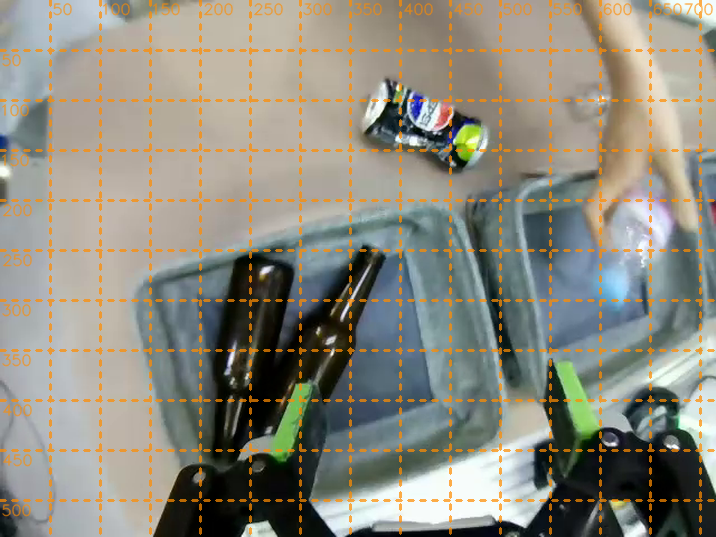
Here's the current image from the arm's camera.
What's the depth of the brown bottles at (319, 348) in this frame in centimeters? 34.3
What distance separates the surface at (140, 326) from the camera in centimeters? 29.1
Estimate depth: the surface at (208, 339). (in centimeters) 36.6
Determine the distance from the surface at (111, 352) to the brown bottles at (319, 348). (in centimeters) 22.3
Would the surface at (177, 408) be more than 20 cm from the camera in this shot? yes
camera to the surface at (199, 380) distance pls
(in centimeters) 35.5
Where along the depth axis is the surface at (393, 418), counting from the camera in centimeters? 39.1
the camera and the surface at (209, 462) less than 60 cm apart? yes
